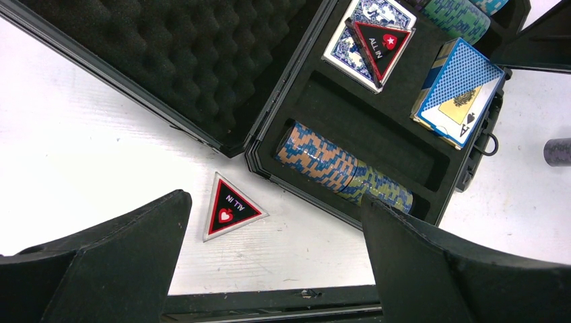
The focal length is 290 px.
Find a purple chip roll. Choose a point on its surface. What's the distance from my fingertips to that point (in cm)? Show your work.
Where the fingertips would meet: at (273, 198), depth ≈ 14.9 cm
Purple chip roll: at (557, 146), depth ≈ 40.1 cm
Ahead = object depth − fingertip depth = 40.1 − 14.9 = 25.2 cm
Right of the fingertips ≈ 38.7 cm
Down from the fingertips ≈ -4.3 cm
Straight-line distance = √(ahead² + right² + down²) = √(25.2² + 38.7² + (-4.3)²) = 46.4 cm
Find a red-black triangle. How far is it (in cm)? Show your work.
Location: (234, 210)
Edges: (213, 206), (256, 216)
Size in pixels = √((256 − 213)² + (216 − 206)²) = 44 px
Actual size ≈ 4.5 cm
Depth = focal length × actual size / size in pixels = 290 × 4.5 / 44 = 29.7 cm
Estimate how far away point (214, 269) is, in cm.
29.8
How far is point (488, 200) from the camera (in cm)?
39.2
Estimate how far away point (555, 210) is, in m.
0.42
